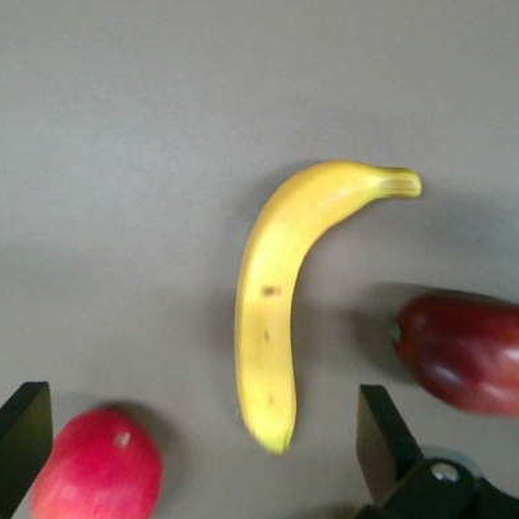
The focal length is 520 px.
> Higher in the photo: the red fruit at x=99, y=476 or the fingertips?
the fingertips
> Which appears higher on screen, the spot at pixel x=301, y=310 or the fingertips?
the spot at pixel x=301, y=310
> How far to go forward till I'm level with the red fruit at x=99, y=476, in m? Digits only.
0.117
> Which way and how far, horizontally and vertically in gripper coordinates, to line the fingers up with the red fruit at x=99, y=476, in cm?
6.6 left, 9.5 down
